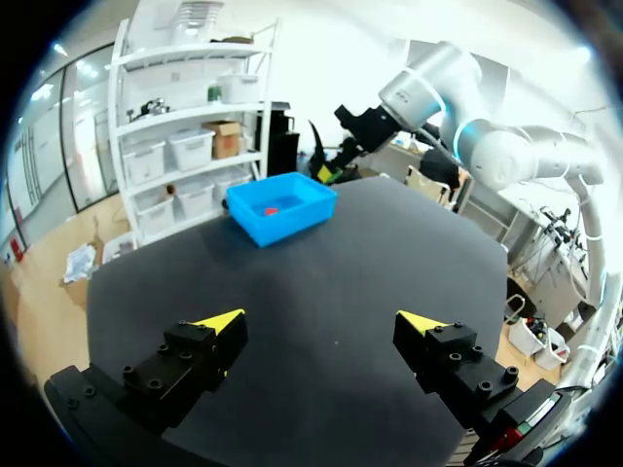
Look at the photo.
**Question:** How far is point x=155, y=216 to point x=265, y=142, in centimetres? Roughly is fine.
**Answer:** Roughly 101 cm.

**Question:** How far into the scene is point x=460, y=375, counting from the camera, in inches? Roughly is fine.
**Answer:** Roughly 2 in from the viewpoint.

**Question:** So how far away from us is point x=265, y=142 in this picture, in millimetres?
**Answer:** It's 1442 mm away.

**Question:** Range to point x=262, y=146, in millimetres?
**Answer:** I'd estimate 1453 mm.

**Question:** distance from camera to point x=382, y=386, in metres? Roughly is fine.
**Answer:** 0.22 m from the camera.

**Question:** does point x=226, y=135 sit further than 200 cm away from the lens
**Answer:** No.

